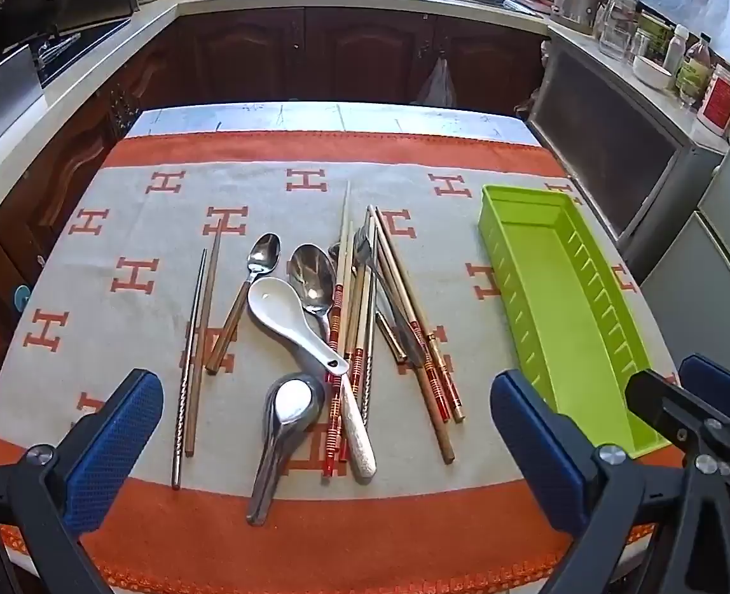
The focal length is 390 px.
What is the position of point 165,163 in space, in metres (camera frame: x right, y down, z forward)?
(-0.259, -0.170, 0.441)

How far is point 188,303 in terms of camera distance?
32.4 centimetres

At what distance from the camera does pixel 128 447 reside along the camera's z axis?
0.09m

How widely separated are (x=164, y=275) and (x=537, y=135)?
1114 mm

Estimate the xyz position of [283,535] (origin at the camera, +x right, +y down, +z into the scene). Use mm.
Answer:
(-49, 162, 224)

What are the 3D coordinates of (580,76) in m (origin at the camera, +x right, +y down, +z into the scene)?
(0.602, -0.563, 0.817)

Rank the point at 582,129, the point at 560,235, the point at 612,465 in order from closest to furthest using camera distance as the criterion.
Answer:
the point at 612,465 < the point at 560,235 < the point at 582,129

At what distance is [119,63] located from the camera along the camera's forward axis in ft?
1.68

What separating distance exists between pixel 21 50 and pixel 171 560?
0.63 metres

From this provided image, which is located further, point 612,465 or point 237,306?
point 237,306

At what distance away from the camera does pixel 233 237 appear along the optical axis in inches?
14.80

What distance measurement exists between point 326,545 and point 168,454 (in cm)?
12.9

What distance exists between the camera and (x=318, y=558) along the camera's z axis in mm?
217

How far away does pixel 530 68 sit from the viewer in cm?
99.9

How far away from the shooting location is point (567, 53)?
0.84m

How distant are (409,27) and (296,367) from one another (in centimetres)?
99.5

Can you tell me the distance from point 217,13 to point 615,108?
3.409 ft

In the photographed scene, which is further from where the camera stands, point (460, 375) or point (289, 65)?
point (289, 65)

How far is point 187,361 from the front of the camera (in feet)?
0.94

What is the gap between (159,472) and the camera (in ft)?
0.77

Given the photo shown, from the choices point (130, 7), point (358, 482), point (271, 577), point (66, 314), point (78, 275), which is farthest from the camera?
point (130, 7)

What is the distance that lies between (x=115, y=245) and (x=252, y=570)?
337mm
